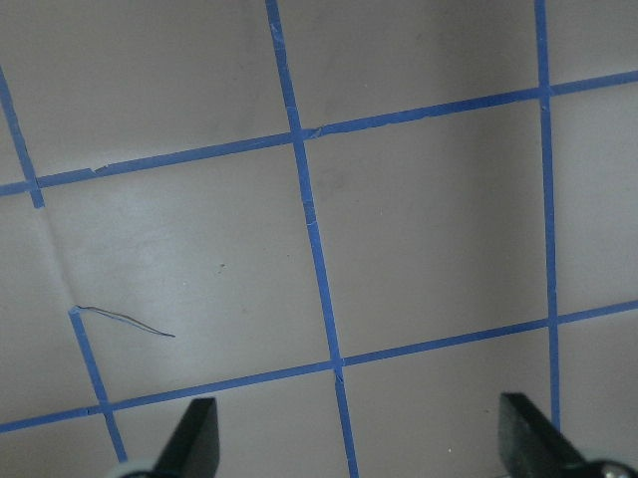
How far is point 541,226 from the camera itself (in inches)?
18.72

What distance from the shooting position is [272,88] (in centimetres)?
42.0

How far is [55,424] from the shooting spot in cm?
48.9

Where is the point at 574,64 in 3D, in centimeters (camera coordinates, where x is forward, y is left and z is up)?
(43.6, -24.0, 16.5)

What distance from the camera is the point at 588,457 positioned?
557 mm

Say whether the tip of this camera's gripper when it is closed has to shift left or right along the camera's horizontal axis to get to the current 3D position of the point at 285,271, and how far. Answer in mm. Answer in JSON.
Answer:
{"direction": "left", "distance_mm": 47}

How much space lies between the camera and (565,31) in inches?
16.84

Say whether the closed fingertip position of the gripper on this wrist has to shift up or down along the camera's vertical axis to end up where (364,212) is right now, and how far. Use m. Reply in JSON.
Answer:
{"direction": "up", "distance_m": 0.084}

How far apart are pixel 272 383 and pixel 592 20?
475 mm

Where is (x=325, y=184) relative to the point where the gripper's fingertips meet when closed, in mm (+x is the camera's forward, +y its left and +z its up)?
(286, 8, 110)

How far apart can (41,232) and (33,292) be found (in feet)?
0.203

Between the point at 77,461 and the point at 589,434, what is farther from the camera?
the point at 589,434

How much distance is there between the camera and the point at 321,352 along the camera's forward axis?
492 millimetres

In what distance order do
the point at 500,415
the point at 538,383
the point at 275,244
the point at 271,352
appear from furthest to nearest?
the point at 538,383, the point at 271,352, the point at 275,244, the point at 500,415

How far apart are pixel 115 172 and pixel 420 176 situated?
0.943ft

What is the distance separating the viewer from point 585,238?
0.483 metres

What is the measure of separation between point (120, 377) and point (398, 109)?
39.0 centimetres

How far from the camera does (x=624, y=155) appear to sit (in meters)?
0.463

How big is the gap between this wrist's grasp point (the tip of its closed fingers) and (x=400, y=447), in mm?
421

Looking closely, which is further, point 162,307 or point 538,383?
point 538,383

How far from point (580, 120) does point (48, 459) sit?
25.78 inches

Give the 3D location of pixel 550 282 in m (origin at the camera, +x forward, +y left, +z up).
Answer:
(0.492, -0.244, -0.046)

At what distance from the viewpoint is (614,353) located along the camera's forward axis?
20.54 inches

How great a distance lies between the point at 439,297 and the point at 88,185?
1.185ft

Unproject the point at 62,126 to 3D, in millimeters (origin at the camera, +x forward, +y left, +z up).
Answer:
(414, 232, 100)

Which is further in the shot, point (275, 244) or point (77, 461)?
point (77, 461)

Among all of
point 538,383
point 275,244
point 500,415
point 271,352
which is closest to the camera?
point 500,415
